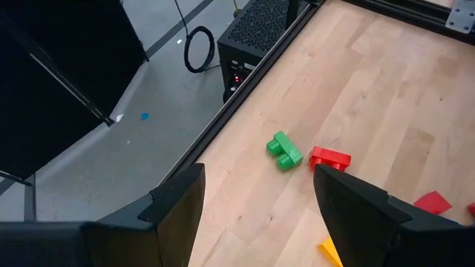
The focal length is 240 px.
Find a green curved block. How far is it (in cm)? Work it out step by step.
Location: (283, 149)
Edges: (272, 139), (295, 166)
Apparent span = sqrt((295 - 272)**2 + (166 - 139)**2) = 35 px
Actual span ~ 6.1 cm
Distance from the camera = focal length * actual span / apparent span = 240 * 6.1 / 35 = 41.8 cm
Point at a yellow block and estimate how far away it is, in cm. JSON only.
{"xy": [327, 251], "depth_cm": 35.7}
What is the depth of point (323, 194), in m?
0.098
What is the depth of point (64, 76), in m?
1.100
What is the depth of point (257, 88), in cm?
51.3
